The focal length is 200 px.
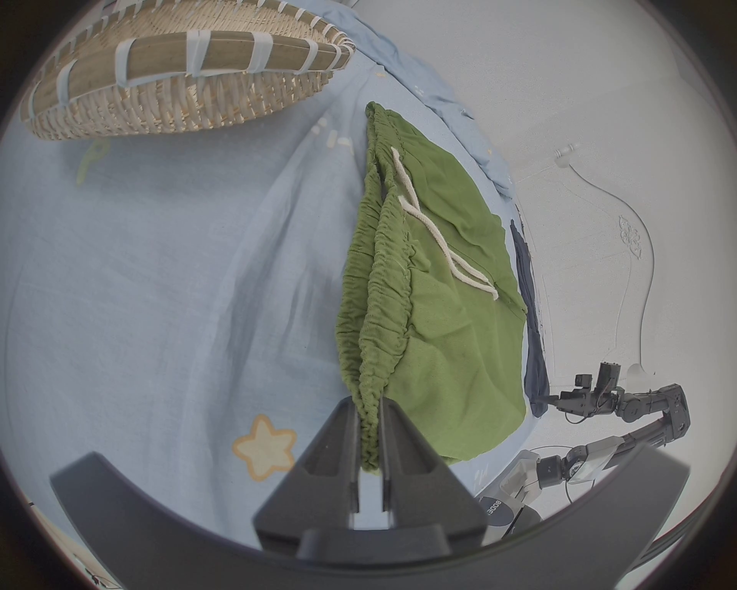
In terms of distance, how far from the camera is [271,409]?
0.091 m

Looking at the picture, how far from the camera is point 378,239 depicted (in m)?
0.115

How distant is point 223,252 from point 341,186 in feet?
0.347

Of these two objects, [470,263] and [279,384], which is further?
[470,263]

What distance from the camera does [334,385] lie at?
0.116m

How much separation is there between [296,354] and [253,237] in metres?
0.072

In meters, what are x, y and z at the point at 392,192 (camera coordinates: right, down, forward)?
(0.017, -0.074, 0.134)

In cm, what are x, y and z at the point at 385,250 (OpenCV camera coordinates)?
(1.0, -2.6, 11.2)

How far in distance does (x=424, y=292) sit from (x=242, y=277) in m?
0.104

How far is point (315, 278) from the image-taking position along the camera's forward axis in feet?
0.405

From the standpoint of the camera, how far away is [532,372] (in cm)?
45.4

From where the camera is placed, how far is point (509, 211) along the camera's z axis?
0.759m

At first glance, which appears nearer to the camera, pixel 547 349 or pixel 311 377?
pixel 311 377

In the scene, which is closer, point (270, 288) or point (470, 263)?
point (270, 288)

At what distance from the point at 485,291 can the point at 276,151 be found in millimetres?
265

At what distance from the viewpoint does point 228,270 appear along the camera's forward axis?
91 millimetres

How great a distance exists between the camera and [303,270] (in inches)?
4.69

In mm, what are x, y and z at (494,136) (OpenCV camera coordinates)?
(1056, -1334, 1217)

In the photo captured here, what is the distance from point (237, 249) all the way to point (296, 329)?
5.6cm

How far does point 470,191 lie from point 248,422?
30.7 centimetres

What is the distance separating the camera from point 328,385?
0.114 metres

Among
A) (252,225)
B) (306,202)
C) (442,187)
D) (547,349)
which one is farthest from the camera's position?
(547,349)

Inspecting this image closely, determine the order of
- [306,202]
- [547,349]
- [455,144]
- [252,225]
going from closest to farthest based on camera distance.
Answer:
[252,225]
[306,202]
[455,144]
[547,349]
